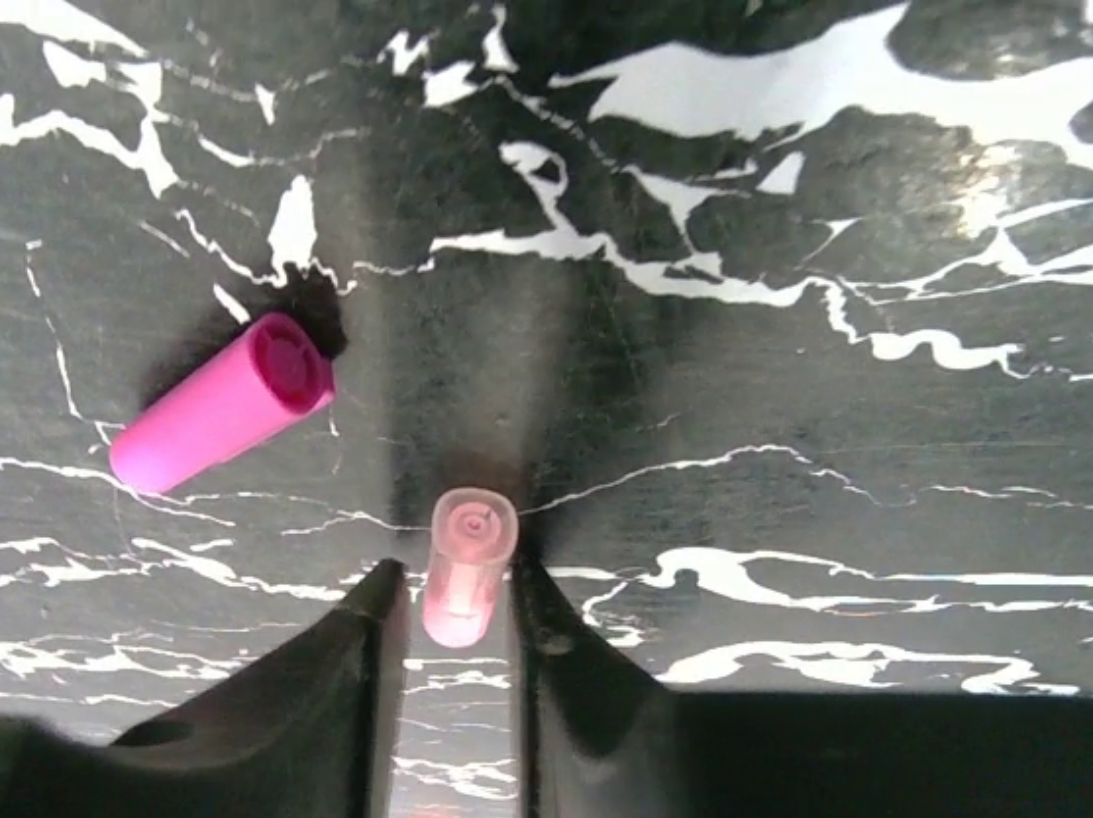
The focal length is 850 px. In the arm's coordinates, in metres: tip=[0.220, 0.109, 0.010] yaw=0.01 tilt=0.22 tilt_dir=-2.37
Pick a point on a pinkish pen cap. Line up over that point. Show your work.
Pinkish pen cap: at (466, 550)
Where the gripper would land: (453, 580)
Offset right in the image ≈ 0.003 m
Offset up in the image ≈ 0.020 m
Image right, in the arm's axes = (cos(yaw), sin(yaw)) = (cos(0.01), sin(0.01)) = (1.000, 0.010)
Image up, in the arm's axes = (-sin(yaw), cos(yaw)) = (-0.010, 1.000)
Move = offset right · image right + offset up · image up = 0.003 · (1.000, 0.010) + 0.020 · (-0.010, 1.000) = (0.003, 0.020) m
New position = tip + move = (0.220, 0.109) + (0.003, 0.020) = (0.223, 0.129) m
Length of the move = √(0.003² + 0.020²) = 0.02022 m
Lined up to begin with (within 0.02 m)? 0.02022 ≥ 0.02, so no
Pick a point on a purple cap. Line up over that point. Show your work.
Purple cap: at (218, 401)
Where the gripper would land: (453, 580)
Offset right in the image ≈ -0.024 m
Offset up in the image ≈ 0.056 m
Image right, in the arm's axes = (cos(yaw), sin(yaw)) = (cos(0.01), sin(0.01)) = (1.000, 0.010)
Image up, in the arm's axes = (-sin(yaw), cos(yaw)) = (-0.010, 1.000)
Move = offset right · image right + offset up · image up = -0.024 · (1.000, 0.010) + 0.056 · (-0.010, 1.000) = (-0.025, 0.056) m
New position = tip + move = (0.220, 0.109) + (-0.025, 0.056) = (0.195, 0.165) m
Length of the move = √((-0.025)² + 0.056²) = 0.061 m
Lined up to begin with (within 0.02 m)? 0.061 ≥ 0.02, so no
